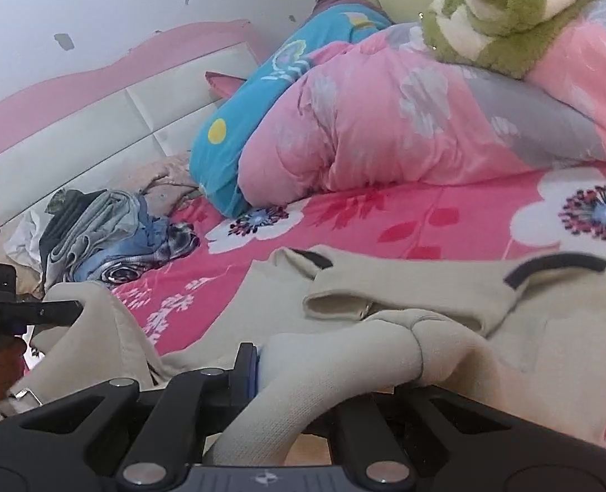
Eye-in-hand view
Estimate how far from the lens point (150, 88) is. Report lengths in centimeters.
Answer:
It's roughly 134 centimeters from the lens.
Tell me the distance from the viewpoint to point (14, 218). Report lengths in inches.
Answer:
Approximately 39 inches.
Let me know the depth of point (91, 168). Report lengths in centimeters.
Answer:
I'd estimate 118 centimeters.
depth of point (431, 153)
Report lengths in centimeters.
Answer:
I'd say 59 centimeters.
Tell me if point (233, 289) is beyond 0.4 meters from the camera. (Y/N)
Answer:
Y
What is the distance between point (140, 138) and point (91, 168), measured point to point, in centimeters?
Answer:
21 centimeters
